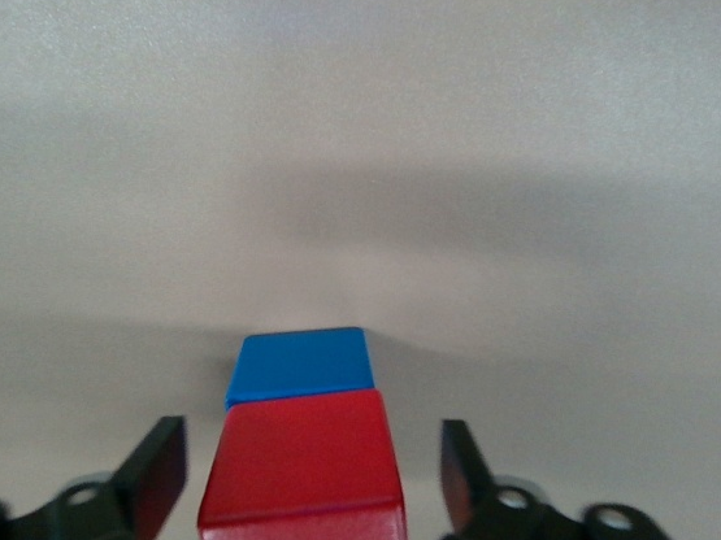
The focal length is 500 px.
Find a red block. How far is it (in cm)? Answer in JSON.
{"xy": [303, 487], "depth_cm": 12.5}
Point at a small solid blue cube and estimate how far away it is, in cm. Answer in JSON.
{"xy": [294, 364], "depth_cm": 18.0}
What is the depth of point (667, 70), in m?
0.186
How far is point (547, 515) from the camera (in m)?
0.108
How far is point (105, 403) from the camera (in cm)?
20.9
